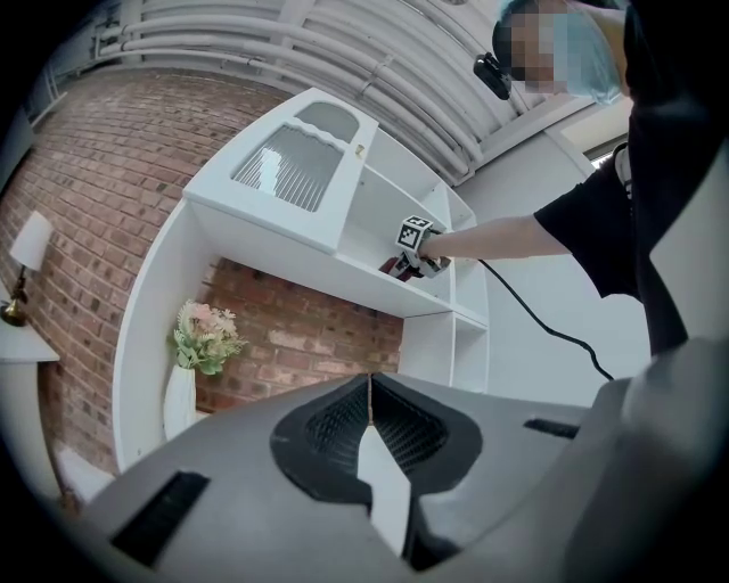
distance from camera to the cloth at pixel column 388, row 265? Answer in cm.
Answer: 52.1 centimetres
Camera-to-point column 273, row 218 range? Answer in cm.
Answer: 26.2 centimetres
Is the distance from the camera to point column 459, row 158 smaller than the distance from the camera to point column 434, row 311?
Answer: no
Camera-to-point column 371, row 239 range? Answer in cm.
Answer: 70.3 centimetres
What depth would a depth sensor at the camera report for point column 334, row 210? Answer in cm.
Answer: 32.7 centimetres
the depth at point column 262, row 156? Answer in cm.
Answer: 27.4 centimetres
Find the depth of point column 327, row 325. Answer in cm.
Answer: 60.7 centimetres
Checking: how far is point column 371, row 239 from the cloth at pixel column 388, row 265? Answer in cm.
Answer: 23.2 centimetres
